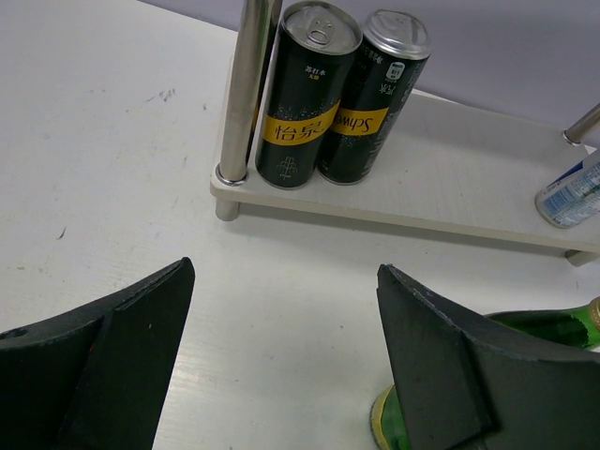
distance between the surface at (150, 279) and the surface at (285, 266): 260 mm
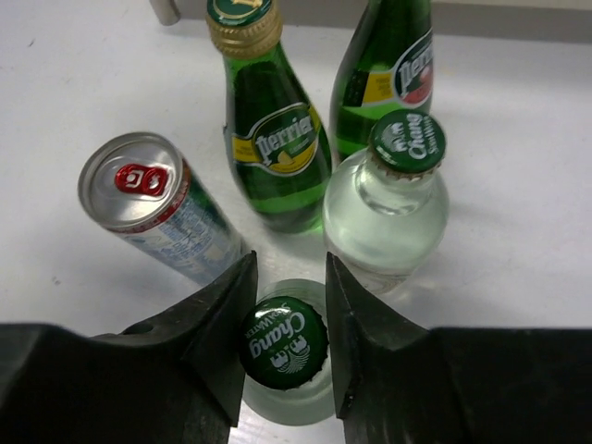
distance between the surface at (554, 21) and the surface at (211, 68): 340 mm
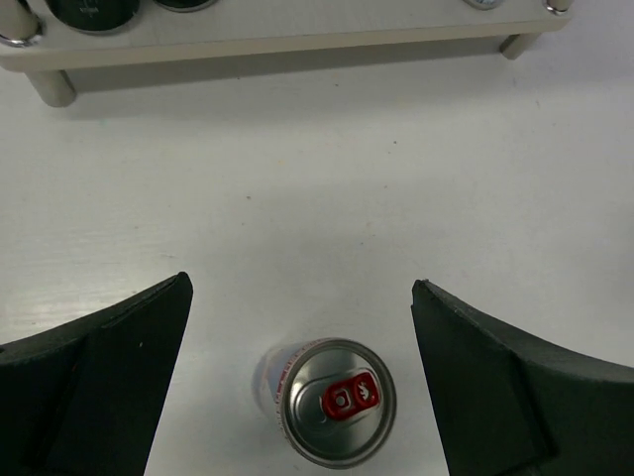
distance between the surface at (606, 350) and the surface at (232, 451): 347 mm
